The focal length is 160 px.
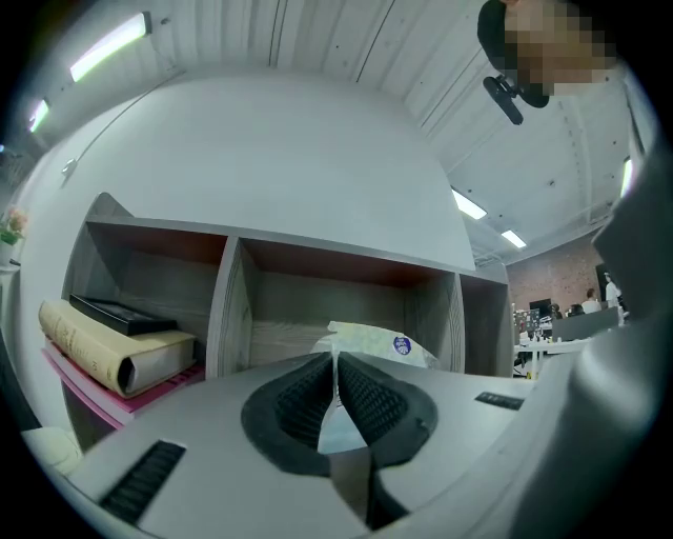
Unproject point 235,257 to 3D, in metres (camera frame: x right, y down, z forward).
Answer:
(-0.102, -0.012, 0.142)

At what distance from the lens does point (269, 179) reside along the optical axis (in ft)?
1.075

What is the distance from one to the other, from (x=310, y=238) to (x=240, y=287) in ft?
0.331

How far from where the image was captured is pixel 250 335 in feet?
0.751

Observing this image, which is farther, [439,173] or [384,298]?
[439,173]

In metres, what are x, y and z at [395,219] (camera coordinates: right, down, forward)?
(0.156, -0.133, 0.398)

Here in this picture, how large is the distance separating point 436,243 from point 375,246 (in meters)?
0.222

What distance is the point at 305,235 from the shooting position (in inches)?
12.18

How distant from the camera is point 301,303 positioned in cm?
27.2

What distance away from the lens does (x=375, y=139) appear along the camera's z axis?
508 millimetres

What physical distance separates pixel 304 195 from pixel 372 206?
0.567ft

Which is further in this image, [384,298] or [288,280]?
[384,298]

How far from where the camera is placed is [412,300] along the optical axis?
0.308 meters

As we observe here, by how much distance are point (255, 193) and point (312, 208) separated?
0.134 meters

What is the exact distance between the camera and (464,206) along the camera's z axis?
1919 millimetres

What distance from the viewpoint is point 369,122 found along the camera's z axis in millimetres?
550

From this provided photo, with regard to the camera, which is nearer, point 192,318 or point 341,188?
point 192,318
